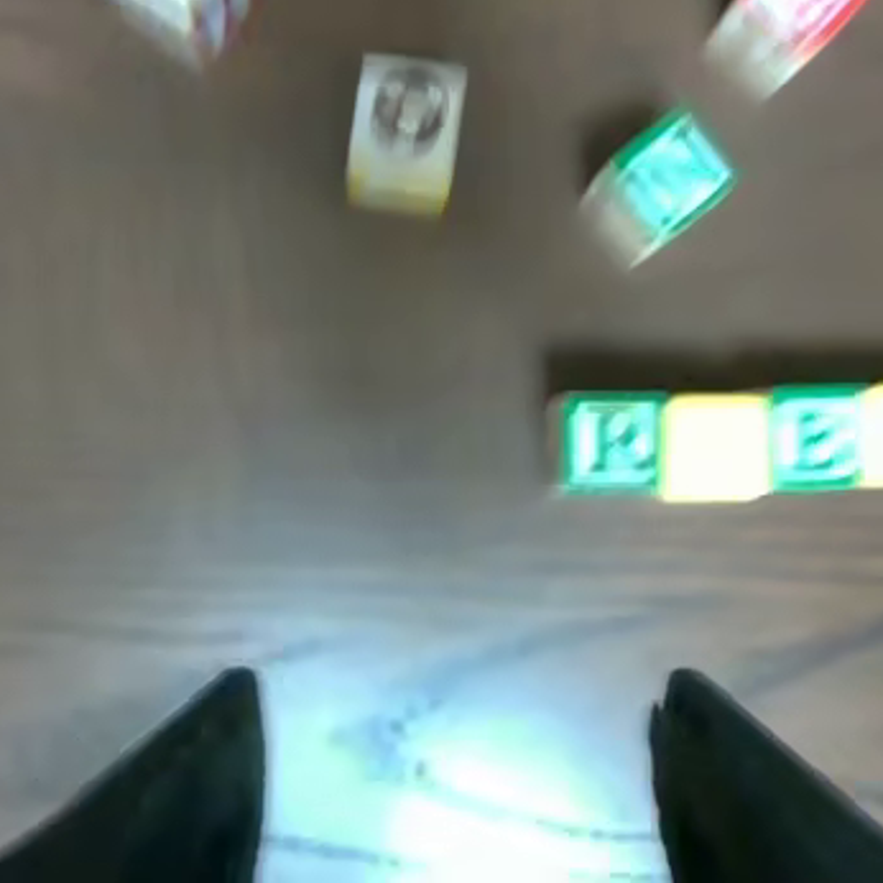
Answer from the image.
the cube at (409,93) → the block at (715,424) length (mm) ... 130
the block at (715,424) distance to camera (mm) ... 242
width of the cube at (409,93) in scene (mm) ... 30
